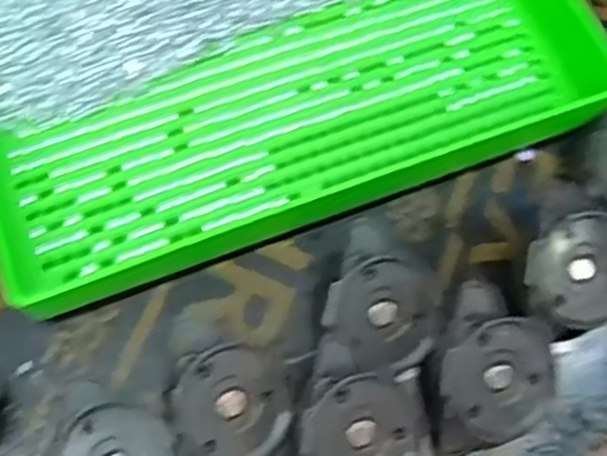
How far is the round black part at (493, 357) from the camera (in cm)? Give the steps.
Opposite edges: (473, 279), (473, 452)
True span ≈ 6.2 cm
Apparent span = 452 − 279 = 173 px
Focal length ≈ 800 px
Distance from the camera = focal length × true span ÷ apparent span = 800 × 6.2 ÷ 173 = 28.7 cm
